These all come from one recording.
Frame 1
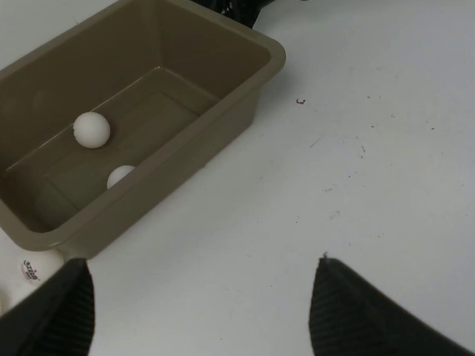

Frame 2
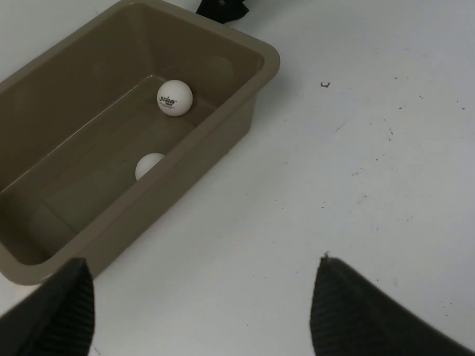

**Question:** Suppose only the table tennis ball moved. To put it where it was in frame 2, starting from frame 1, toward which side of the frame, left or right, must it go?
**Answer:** Right.

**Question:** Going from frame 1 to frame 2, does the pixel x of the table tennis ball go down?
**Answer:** No.

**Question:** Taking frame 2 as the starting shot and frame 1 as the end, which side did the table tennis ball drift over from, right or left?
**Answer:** Right.

